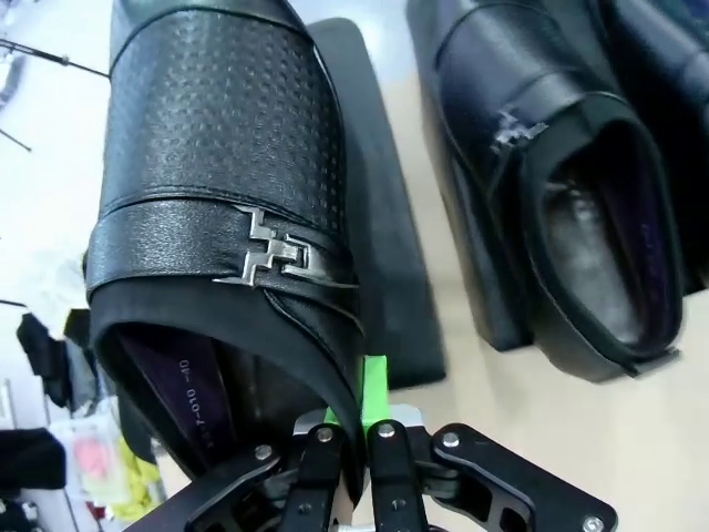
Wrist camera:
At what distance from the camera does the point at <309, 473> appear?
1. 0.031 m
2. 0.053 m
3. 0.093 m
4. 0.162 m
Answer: 3. 0.093 m
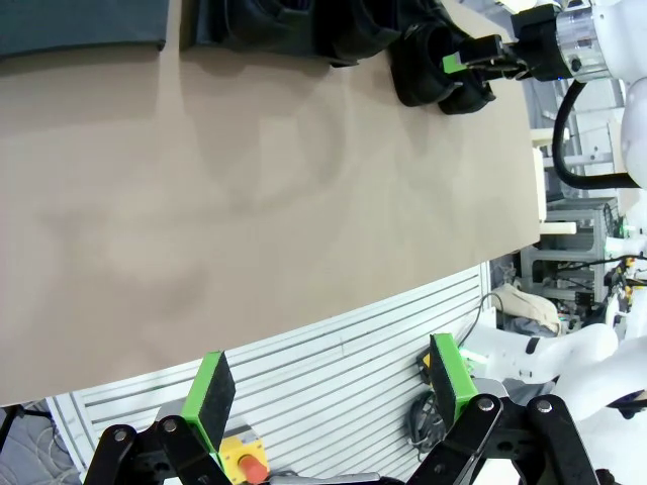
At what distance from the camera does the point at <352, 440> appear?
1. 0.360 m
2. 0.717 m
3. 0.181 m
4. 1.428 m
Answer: 2. 0.717 m
